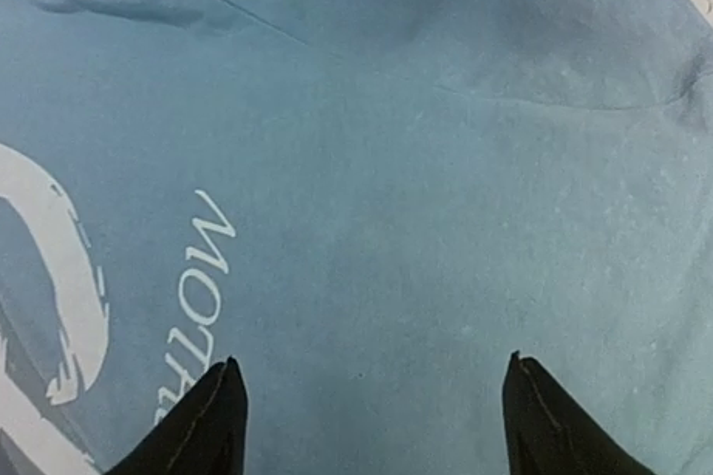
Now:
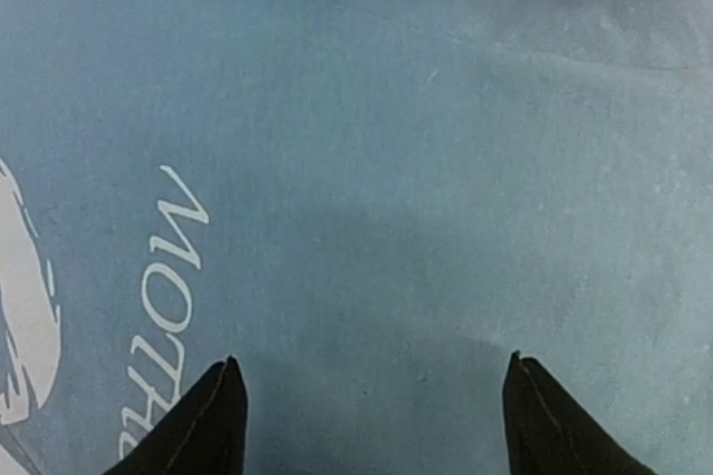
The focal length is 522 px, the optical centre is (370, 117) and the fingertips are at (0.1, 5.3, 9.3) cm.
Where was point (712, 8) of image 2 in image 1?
[665, 53]
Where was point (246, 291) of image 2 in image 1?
[265, 292]
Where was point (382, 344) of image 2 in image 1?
[374, 335]
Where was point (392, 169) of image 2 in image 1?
[384, 194]
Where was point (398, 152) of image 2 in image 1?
[389, 181]
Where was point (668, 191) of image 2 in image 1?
[618, 212]
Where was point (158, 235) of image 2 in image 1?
[193, 246]
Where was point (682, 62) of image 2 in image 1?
[634, 102]
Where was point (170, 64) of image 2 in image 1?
[203, 106]
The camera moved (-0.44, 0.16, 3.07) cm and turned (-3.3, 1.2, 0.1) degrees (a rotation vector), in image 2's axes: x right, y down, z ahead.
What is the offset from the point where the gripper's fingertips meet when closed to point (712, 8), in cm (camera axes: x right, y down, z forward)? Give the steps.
In image 1: (665, 53)
Lens distortion: too large to triangulate
Depth ≈ 14.3 cm
Right of the camera ≈ 11.2 cm
Down from the camera ≈ -3.5 cm
Offset = (right, down, depth) − fingertips = (11.2, -3.5, 14.3) − (0.1, 5.3, 9.3) = (11.1, -8.8, 5.0) cm
Between the fingers? no
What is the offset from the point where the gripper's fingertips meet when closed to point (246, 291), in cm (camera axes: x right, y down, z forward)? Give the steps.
In image 1: (265, 292)
Lens distortion: small
Without the rotation = (265, 292) rotated by (3.3, -1.2, -0.1) degrees = (256, 260)
Shift in y = 260 − 291 = -31 px
Pixels from centre = 260 − 117 = 143 px
Depth = (focal length × move down − pixels from centre × move ahead) / shift = (522 × 0.16 − 143 × 3.07) / (-31) = (83.52 − 439.01) / (-31) = -355.49 / (-31) = 11.5 cm
Right of the camera ≈ -2.9 cm
Down from the camera ≈ 4.1 cm
Offset = (right, down, depth) − fingertips = (-2.9, 4.1, 11.5) − (0.1, 5.3, 9.3) = (-3.0, -1.2, 2.2) cm
Between the fingers? no
